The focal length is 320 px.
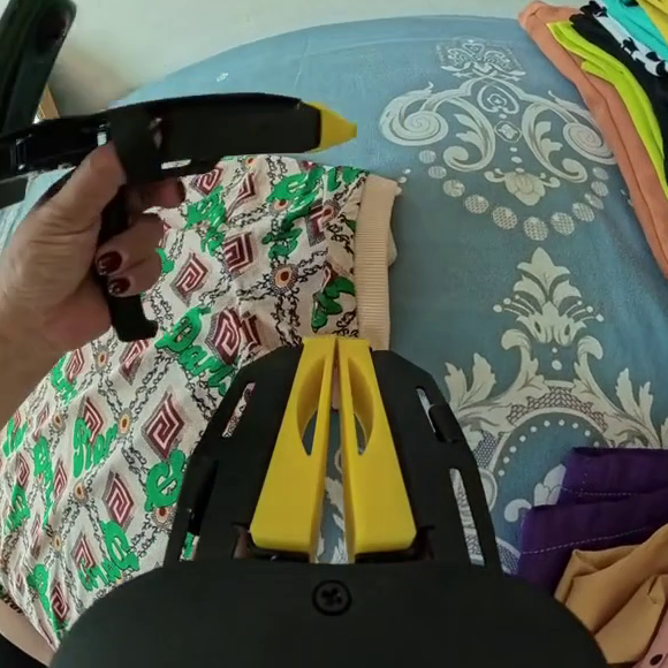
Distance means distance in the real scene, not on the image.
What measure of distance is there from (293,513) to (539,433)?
134 mm

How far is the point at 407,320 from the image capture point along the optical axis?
176 mm

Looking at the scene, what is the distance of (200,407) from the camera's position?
18.9cm

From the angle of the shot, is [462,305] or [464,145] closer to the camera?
[462,305]

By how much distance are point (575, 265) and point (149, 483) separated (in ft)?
0.998

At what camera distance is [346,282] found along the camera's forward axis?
7.45 inches

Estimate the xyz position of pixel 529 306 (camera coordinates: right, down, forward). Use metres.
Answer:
(0.108, -0.016, 0.160)

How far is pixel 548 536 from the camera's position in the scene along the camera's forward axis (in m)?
0.104

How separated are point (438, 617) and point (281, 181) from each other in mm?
272

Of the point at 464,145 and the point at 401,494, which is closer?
the point at 401,494

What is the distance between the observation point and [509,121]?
211mm

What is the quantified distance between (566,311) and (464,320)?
6.0 centimetres

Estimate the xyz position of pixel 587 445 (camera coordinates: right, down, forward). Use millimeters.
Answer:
(128, 54, 126)

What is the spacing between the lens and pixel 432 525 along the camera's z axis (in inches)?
2.31

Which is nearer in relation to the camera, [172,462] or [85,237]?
[85,237]

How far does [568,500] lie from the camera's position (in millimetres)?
115

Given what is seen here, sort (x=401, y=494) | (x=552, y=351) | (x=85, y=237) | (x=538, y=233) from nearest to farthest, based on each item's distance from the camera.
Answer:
(x=401, y=494), (x=85, y=237), (x=552, y=351), (x=538, y=233)

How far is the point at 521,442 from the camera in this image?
0.452 feet

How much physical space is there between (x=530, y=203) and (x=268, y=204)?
18.9cm

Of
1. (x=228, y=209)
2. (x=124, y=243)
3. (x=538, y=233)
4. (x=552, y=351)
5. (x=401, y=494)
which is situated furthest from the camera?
(x=228, y=209)

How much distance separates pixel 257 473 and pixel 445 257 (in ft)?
0.534

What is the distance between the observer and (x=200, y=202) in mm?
265

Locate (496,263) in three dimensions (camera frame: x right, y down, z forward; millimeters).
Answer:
(96, -42, 174)
